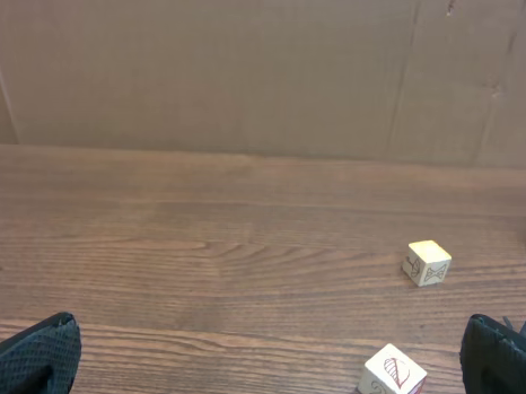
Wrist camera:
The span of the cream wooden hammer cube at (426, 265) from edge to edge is 4.6 centimetres.
